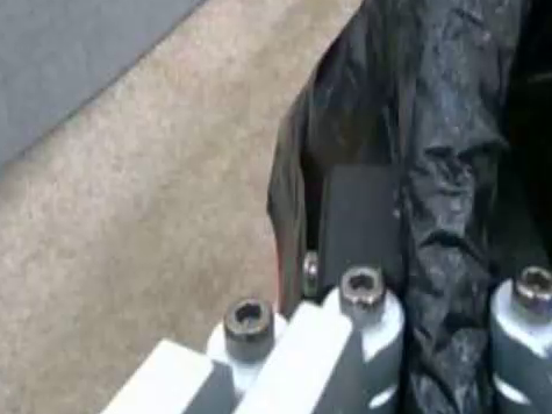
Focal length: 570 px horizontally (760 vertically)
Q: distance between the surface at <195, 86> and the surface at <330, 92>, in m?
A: 0.49
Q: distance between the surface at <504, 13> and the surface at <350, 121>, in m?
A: 0.05
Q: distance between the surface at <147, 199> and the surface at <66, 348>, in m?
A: 0.12
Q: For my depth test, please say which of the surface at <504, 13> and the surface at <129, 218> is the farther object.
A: surface at <129, 218>
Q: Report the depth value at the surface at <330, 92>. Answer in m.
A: 0.16
